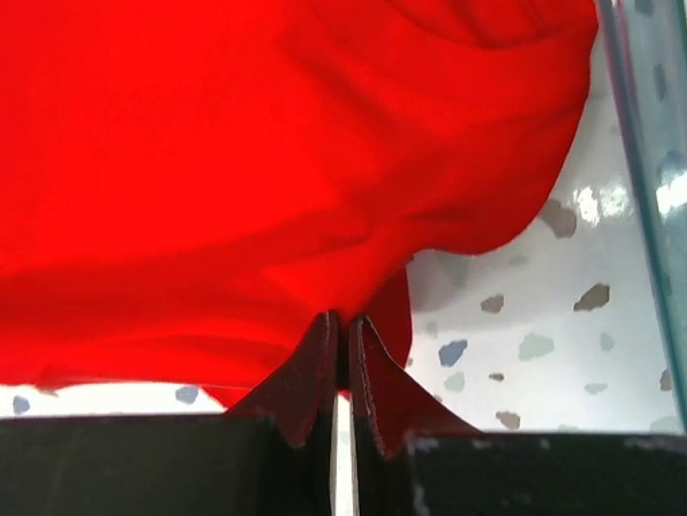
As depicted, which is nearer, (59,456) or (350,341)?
(59,456)

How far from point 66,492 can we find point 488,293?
20.0 cm

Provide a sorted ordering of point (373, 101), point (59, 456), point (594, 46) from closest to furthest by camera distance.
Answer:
point (59, 456) → point (594, 46) → point (373, 101)

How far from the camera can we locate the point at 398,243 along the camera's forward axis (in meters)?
0.199

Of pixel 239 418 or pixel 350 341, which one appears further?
pixel 350 341

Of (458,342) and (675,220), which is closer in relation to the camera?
(675,220)

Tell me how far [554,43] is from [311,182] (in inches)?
3.98

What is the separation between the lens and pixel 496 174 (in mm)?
190

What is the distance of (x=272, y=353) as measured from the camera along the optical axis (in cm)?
24.1

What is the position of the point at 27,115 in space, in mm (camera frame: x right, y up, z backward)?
(-157, 71, -263)

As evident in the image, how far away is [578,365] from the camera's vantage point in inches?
8.41

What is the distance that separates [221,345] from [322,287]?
0.224ft

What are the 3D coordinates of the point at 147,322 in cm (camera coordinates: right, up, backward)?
(-9.8, -3.2, -26.4)

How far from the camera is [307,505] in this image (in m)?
0.051

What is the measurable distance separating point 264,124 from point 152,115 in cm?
5.7

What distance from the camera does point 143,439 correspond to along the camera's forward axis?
0.107ft

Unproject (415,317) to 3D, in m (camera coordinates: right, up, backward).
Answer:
(0.031, -0.026, -0.230)

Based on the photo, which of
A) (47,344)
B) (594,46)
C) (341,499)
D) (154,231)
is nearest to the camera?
(341,499)

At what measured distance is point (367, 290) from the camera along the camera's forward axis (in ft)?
0.631

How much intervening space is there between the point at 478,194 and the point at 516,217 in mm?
18

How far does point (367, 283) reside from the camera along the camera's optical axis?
195 mm

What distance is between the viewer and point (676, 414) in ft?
0.678

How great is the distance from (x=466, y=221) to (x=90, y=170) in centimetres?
18.1
